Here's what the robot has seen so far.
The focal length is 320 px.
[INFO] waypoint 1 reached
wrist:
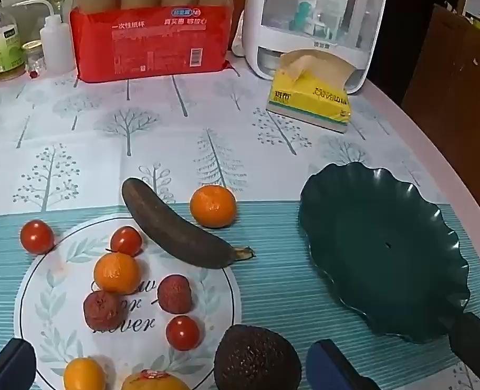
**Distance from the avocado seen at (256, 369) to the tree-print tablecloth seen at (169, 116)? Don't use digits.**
Thirty-nine centimetres

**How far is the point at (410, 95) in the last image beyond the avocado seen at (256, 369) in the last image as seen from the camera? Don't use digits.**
One hundred eighty-six centimetres

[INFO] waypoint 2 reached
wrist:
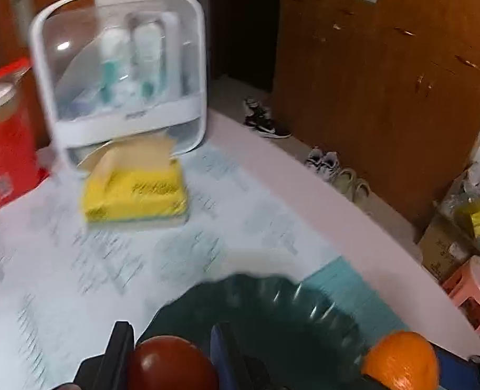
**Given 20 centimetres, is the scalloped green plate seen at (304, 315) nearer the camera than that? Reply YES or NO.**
NO

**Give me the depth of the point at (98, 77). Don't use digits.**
Forty-six centimetres

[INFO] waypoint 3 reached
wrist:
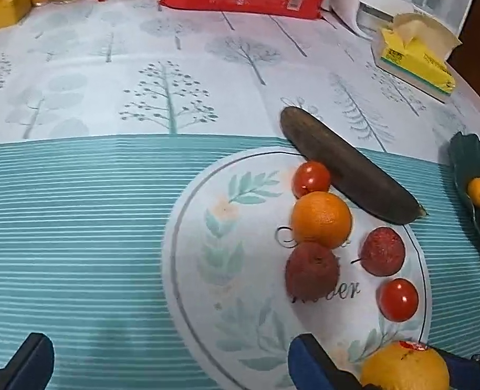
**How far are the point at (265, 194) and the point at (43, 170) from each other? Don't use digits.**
Seventeen centimetres

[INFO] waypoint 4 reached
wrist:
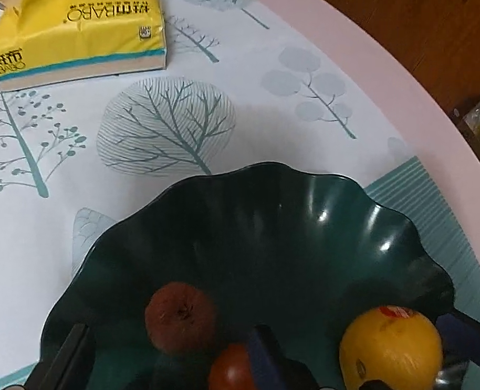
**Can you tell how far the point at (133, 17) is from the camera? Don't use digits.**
Nineteen centimetres

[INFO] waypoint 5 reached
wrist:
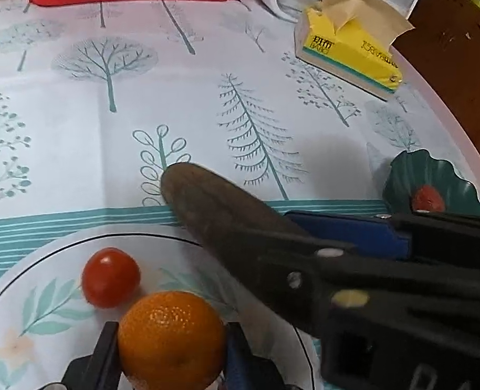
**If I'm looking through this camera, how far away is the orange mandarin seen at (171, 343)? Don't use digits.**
Nine centimetres

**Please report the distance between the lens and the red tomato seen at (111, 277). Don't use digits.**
Fourteen centimetres

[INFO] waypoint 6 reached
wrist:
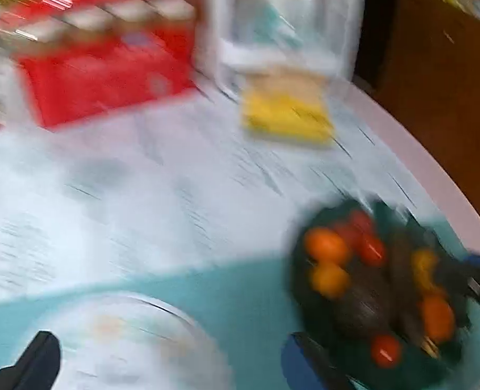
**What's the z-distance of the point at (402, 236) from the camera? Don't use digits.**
Thirty-five centimetres

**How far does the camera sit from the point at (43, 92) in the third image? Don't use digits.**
Twenty-seven centimetres

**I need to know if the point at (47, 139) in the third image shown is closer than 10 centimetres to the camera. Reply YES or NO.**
NO

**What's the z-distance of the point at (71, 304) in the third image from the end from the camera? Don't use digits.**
Twelve centimetres

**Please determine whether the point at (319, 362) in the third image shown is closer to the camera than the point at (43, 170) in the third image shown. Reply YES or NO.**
YES

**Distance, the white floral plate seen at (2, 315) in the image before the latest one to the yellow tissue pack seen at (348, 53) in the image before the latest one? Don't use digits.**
Forty-two centimetres

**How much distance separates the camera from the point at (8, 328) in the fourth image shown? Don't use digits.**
Thirteen centimetres

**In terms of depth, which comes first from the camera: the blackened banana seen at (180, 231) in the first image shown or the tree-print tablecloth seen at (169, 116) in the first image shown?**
The blackened banana

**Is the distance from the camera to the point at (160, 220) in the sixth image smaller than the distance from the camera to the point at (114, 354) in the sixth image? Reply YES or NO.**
NO

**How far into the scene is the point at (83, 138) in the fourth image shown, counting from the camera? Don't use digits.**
Nineteen centimetres

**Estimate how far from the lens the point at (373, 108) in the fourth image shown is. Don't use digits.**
Twenty-seven centimetres

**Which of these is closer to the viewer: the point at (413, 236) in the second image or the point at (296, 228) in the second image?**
The point at (296, 228) in the second image

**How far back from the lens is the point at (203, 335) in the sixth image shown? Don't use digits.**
Twenty-seven centimetres

